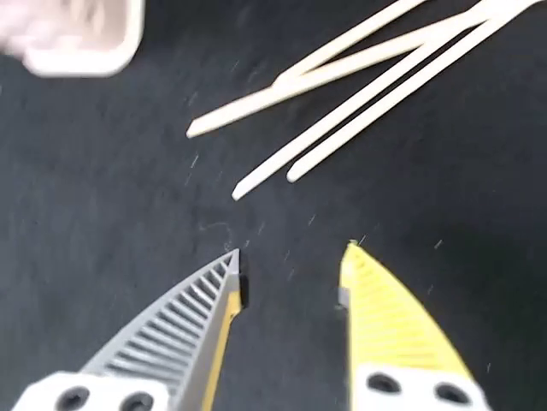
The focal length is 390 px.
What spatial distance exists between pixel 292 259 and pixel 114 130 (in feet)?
0.40

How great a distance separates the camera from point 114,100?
216 millimetres

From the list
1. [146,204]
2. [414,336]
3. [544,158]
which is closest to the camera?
[414,336]

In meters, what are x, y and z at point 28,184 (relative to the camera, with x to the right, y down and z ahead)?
(-0.138, -0.010, 0.229)

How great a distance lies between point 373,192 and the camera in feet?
0.62

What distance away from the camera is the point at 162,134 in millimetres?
210

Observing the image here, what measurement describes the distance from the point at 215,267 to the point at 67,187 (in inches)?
5.61

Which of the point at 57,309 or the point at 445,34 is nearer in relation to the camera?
the point at 445,34

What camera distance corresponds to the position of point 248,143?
0.657 feet

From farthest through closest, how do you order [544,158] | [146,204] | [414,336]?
1. [146,204]
2. [544,158]
3. [414,336]

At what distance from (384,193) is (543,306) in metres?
0.09

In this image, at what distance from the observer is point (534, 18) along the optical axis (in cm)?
17.2

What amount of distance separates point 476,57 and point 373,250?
9.9 centimetres

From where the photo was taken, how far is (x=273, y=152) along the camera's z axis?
19.8 centimetres

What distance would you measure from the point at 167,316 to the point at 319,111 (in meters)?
0.13

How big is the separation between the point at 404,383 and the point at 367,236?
0.386 ft

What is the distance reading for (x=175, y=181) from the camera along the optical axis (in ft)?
0.69

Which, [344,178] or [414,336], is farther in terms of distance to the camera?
[344,178]

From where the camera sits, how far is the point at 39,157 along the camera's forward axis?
0.745ft

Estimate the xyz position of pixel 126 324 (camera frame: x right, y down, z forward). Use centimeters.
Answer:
(-7.6, 6.8, 21.7)

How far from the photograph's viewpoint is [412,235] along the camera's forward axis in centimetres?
18.4

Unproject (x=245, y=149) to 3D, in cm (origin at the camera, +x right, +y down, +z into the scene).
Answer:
(-0.9, -2.7, 20.1)
